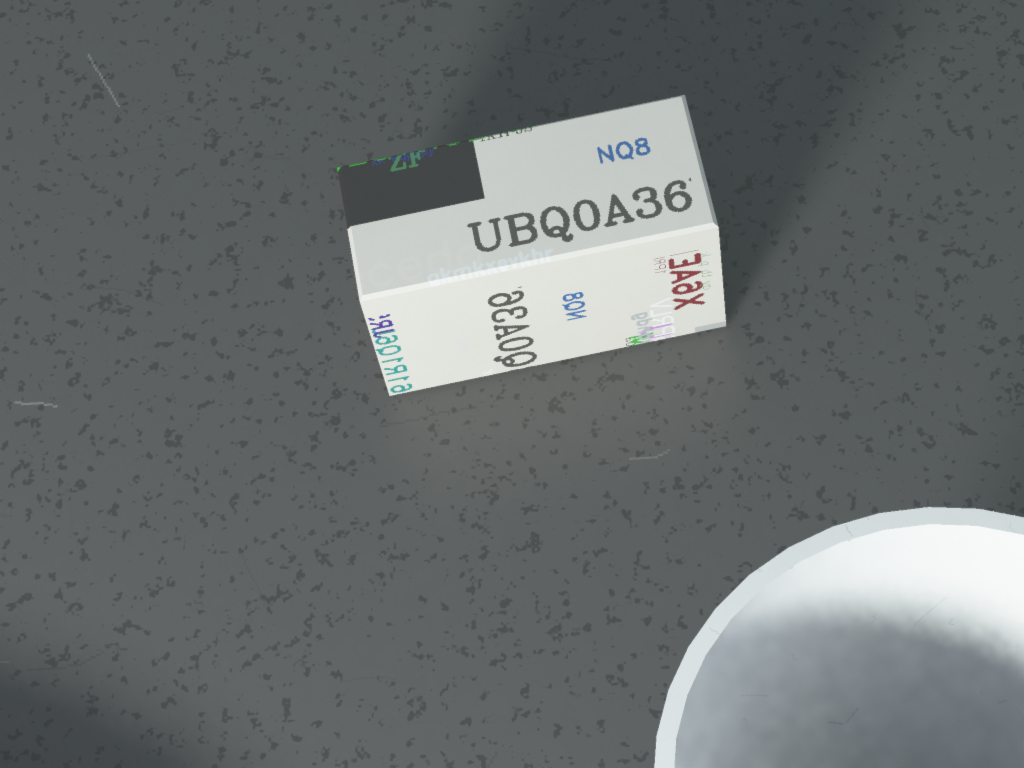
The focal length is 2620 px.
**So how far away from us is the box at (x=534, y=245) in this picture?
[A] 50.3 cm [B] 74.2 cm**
A

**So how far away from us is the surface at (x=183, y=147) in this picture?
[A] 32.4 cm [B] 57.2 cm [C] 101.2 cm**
B

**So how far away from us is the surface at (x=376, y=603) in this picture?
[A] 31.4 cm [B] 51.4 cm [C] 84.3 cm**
B

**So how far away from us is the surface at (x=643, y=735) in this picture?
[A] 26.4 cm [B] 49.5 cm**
B

